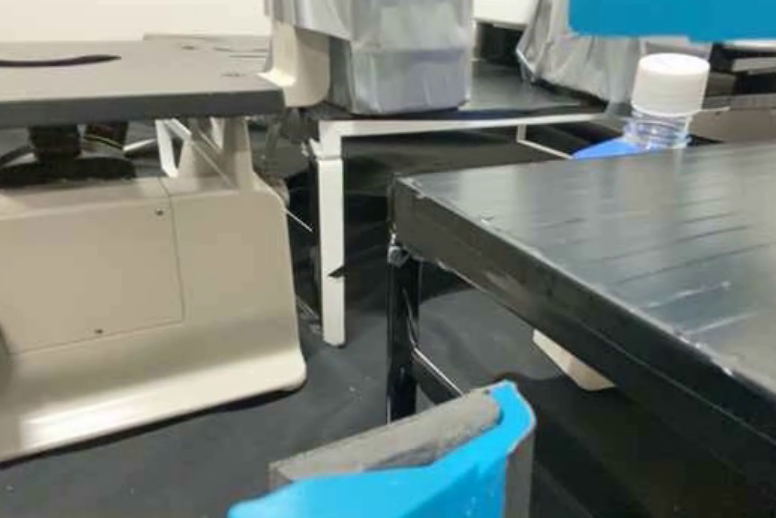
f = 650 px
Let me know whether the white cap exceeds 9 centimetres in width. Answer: Nope.
